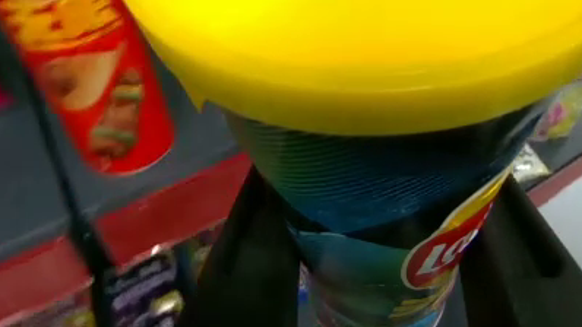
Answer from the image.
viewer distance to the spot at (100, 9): 10 in
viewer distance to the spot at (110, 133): 12 in
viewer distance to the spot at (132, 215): 12 in
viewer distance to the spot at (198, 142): 13 in
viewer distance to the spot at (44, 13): 10 in
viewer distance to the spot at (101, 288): 28 in
